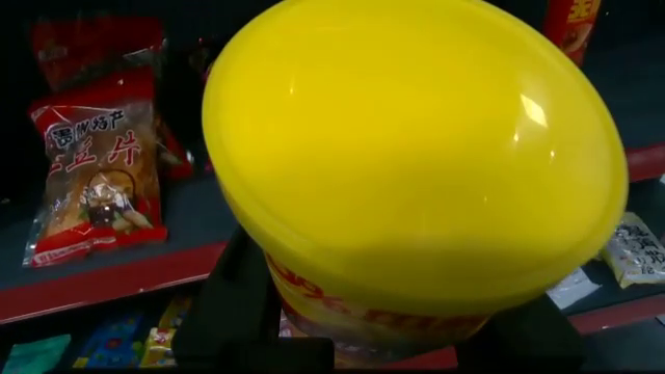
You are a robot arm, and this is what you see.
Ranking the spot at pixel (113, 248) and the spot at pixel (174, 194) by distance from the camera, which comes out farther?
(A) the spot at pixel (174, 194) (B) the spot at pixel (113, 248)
A
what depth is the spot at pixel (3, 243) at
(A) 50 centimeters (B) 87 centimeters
A
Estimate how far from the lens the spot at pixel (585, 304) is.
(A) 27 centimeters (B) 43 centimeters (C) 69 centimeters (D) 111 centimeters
C
